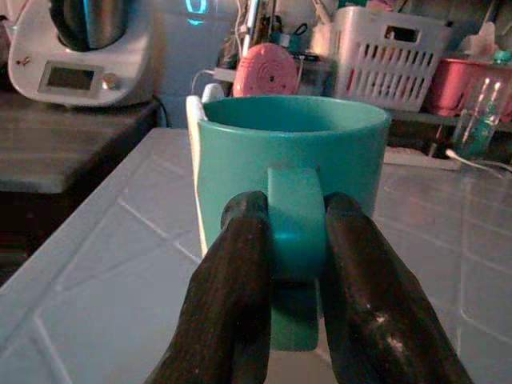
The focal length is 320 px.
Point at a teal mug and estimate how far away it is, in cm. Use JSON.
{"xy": [299, 150], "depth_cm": 9.6}
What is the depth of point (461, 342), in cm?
20.0
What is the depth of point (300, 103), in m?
0.185
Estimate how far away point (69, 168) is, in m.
0.391
